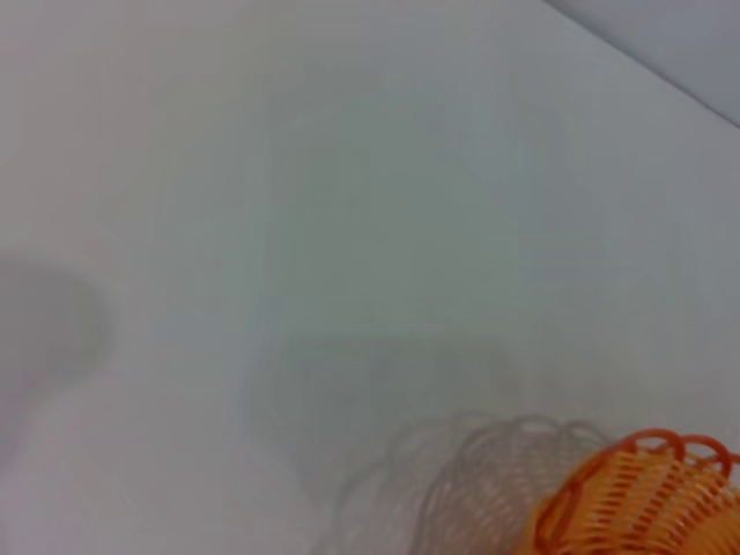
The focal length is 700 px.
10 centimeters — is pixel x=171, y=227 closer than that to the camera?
No.
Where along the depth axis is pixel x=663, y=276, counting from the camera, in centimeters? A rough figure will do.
Close to 43 centimeters.
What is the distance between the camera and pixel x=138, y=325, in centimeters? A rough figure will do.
It's roughly 21 centimeters from the lens.
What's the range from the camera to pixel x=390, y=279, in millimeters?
It's roughly 284 millimeters from the lens.
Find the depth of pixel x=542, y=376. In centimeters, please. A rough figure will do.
Approximately 33 centimeters.
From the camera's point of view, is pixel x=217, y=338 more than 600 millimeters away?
No.
